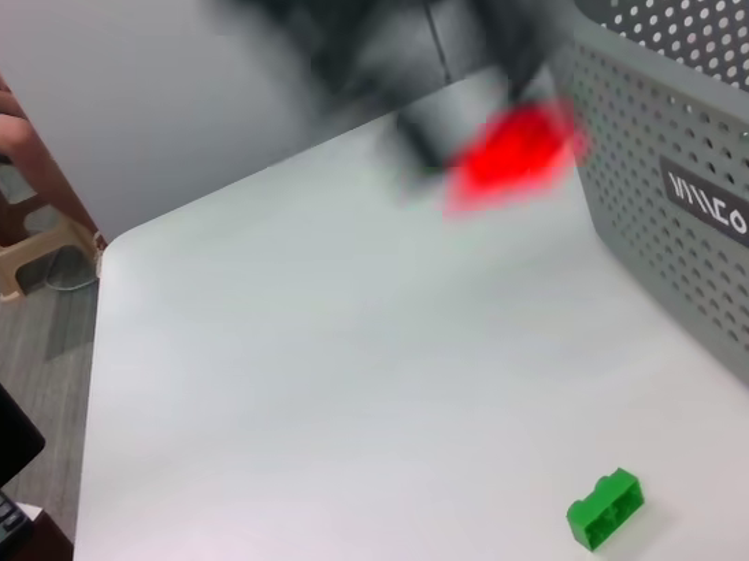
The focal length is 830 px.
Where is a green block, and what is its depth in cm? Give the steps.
Pixel: (594, 516)
Edges: (575, 536), (636, 478)
Size in pixels = √((636 - 575)² + (536 - 478)²) = 84 px
Actual size ≈ 3.3 cm
Depth = focal length × actual size / size in pixels = 830 × 3.3 / 84 = 32.6 cm
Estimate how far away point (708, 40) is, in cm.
48.2
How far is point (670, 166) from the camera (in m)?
0.329
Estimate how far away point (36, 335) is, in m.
2.131
